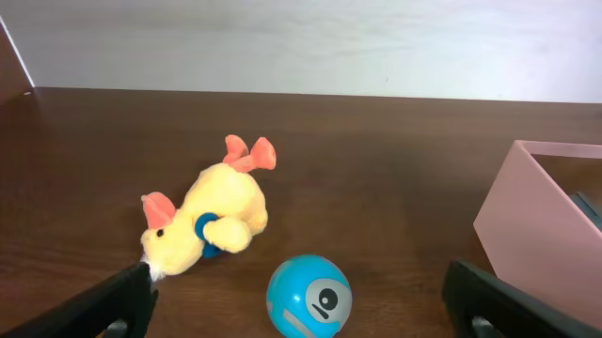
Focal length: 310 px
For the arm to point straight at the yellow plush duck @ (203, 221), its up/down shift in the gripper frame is 7.4 cm down.
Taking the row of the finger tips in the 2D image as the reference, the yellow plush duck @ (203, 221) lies above it.
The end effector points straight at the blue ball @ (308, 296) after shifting 0.5 cm to the right and 8.0 cm down.
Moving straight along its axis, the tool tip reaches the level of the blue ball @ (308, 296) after 6.3 cm.
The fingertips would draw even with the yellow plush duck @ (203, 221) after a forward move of 13.3 cm.
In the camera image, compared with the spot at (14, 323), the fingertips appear higher.
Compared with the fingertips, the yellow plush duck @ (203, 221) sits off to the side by 7.9 cm to the left.
